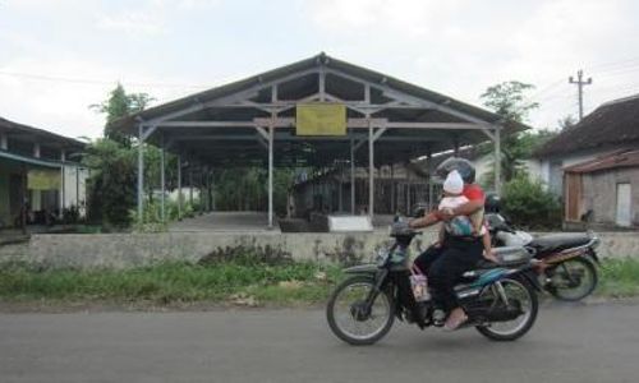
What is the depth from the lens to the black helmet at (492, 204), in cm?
1079.7
